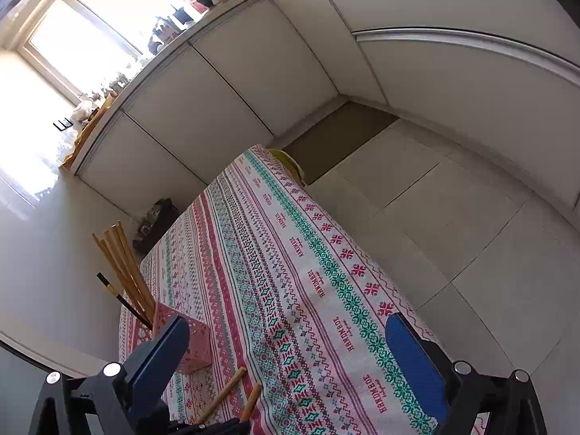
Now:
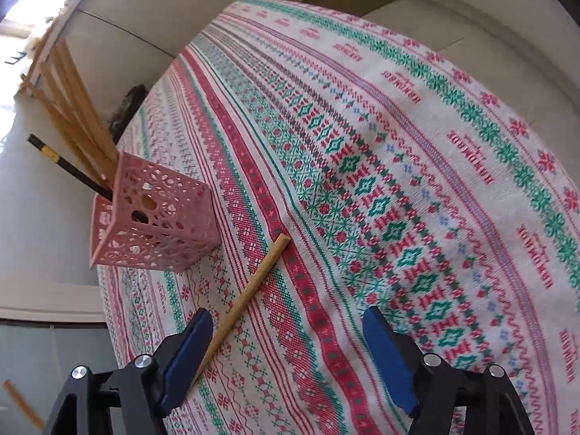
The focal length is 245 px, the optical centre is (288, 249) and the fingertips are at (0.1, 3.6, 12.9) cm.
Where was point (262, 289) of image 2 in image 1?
[230, 394]
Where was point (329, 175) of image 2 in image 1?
[267, 339]
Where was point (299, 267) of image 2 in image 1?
[249, 385]
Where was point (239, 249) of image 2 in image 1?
[221, 369]
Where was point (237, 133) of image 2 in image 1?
[228, 295]
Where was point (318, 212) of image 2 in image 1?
[260, 358]
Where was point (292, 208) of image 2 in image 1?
[249, 354]
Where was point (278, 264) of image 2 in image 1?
[239, 382]
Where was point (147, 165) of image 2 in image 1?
[172, 311]
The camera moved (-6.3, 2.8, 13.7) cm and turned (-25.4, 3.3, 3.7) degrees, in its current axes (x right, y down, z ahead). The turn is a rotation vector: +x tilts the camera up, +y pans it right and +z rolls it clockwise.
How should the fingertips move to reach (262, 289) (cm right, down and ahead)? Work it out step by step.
Same point in image 1: (230, 394)
Lens distortion: too large to triangulate
Depth ≈ 17.4 cm
Right of the camera = (x − centre x) × depth ÷ focal length = (262 − 288) × 17.4 ÷ 245 = -1.8 cm
Down from the camera = (y − centre y) × depth ÷ focal length = (289 − 249) × 17.4 ÷ 245 = 2.8 cm
Offset = (right, down, depth) − fingertips = (-1.8, 2.8, 17.4) − (0.1, 3.6, 12.9) = (-1.9, -0.8, 4.5) cm
If I closed now, would that point be between the fingertips? no
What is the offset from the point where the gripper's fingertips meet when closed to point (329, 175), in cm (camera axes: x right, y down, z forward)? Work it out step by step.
Same point in image 1: (267, 339)
Lens distortion: small
Corrected for the turn = (267, 339) rotated by (25.4, -3.3, -3.7) degrees = (256, 228)
Shift in x = 256 − 329 = -73 px
Pixels from centre = 256 − 288 = -32 px
Depth = (focal length × move right − pixels from centre × move ahead) ÷ shift = (245 × (-6.3) − (-32) × 13.7) ÷ (-73) = (-1543.5 − (-438.4)) ÷ (-73) = -1105.1 ÷ (-73) = 15.1 cm
Right of the camera ≈ 2.7 cm
Down from the camera ≈ -4.8 cm
Offset = (right, down, depth) − fingertips = (2.7, -4.8, 15.1) − (0.1, 3.6, 12.9) = (2.6, -8.4, 2.2) cm
If I closed now, would that point be between the fingertips? no
